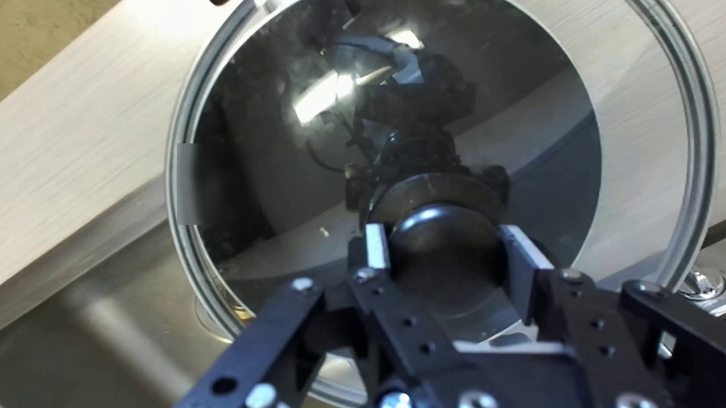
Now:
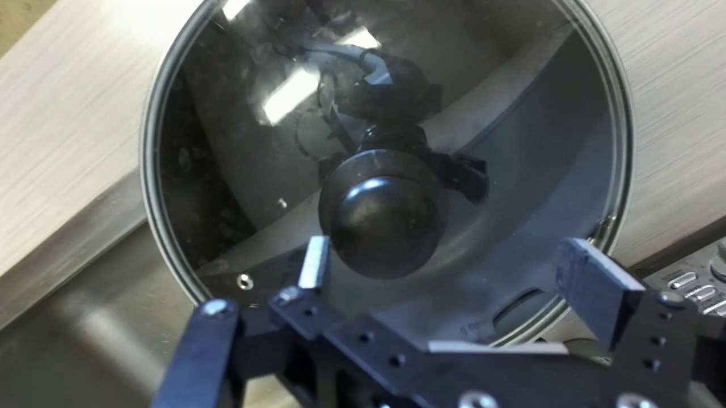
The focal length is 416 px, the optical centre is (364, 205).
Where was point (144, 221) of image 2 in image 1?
[165, 221]
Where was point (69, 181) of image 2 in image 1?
[98, 182]
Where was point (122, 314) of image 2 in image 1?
[124, 304]
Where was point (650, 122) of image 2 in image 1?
[625, 154]
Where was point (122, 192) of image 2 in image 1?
[147, 194]
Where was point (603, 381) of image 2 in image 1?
on the gripper
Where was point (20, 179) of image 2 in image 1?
[52, 177]
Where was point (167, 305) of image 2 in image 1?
[169, 297]
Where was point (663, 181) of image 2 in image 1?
[635, 206]
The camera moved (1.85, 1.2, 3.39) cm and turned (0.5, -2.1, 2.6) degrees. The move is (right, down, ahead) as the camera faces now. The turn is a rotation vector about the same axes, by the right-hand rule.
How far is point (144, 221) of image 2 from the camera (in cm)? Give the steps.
In image 1: (165, 221)
Lens distortion: small
With the camera's turn undone = (165, 221) rotated by (-0.5, 2.1, -2.6) degrees = (184, 233)
Parallax in x = 184 - 144 = 40 px
Pixels from centre = 184 - 364 = -180 px
Depth = (focal length * move right - pixels from centre * move ahead) / parallax = (416 * 1.85 - (-180) * 3.39) / 40 = (769.6 - (-610.2)) / 40 = 1379.8 / 40 = 34.5 cm
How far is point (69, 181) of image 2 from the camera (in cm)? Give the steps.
In image 1: (98, 182)
Lens distortion: small
With the camera's turn undone = (98, 182) rotated by (-0.5, 2.1, -2.6) degrees = (118, 198)
Parallax in x = 118 - 69 = 49 px
Pixels from centre = 118 - 364 = -246 px
Depth = (focal length * move right - pixels from centre * move ahead) / parallax = (416 * 1.85 - (-246) * 3.39) / 49 = (769.6 - (-833.94)) / 49 = 1603.54 / 49 = 32.7 cm
